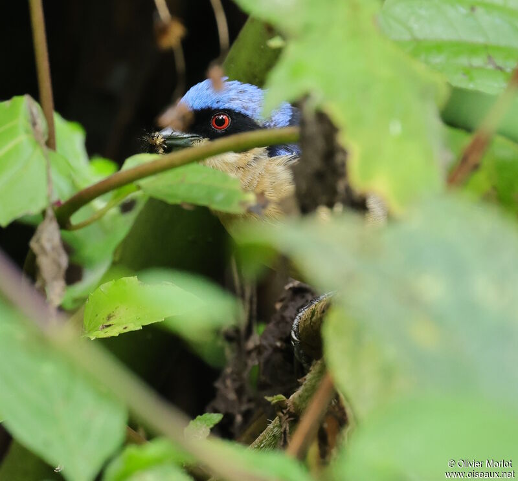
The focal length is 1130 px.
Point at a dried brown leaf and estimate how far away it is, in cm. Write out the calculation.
Location: (50, 258)
Opposite edges: (46, 209), (54, 306)
Apparent span = √((54 - 46)² + (306 - 209)²) = 97 px
True span ≈ 2.2 cm
Distance = focal length · true span / apparent span = 1130 · 2.2 / 97 = 25.6 cm
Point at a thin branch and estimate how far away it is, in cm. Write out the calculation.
Location: (176, 161)
Opposite edges: (56, 212), (294, 127)
Apparent span = √((294 - 56)² + (212 - 127)²) = 253 px
True span ≈ 5.6 cm
Distance = focal length · true span / apparent span = 1130 · 5.6 / 253 = 25.0 cm
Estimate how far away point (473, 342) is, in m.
0.19
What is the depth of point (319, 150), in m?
0.23
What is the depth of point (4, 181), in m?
0.31
